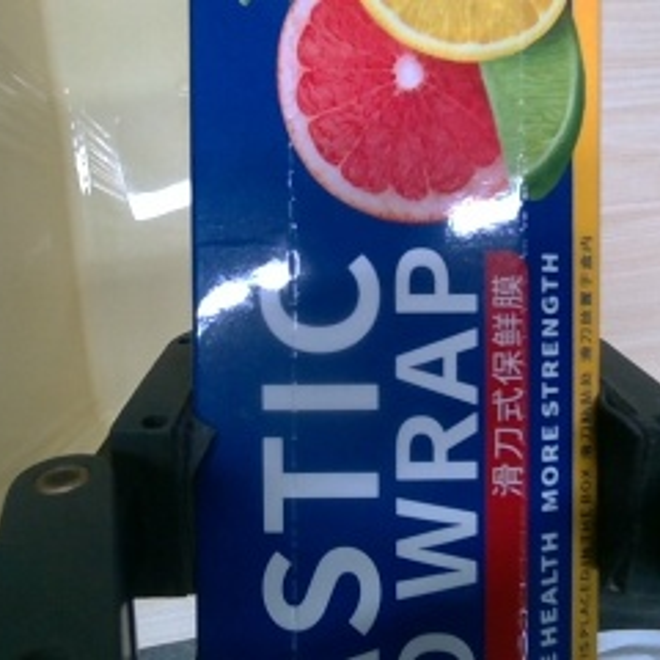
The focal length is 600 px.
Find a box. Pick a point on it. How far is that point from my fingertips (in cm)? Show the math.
Where the fingertips would meet: at (373, 369), depth: about 11.4 cm
Box: at (397, 141), depth: about 7.8 cm
Ahead = object depth - fingertip depth = 7.8 - 11.4 = -3.6 cm
Right of the fingertips: about 0.0 cm
Down from the fingertips: about -3.2 cm
Straight-line distance = sqrt(ahead^2 + right^2 + down^2) = sqrt((-3.6)^2 + 0.0^2 + (-3.2)^2) = 4.8 cm
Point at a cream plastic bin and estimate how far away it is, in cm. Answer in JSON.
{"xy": [31, 133], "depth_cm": 28.2}
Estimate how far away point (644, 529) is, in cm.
7.4
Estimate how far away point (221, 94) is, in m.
0.077
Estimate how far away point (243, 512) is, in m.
0.078
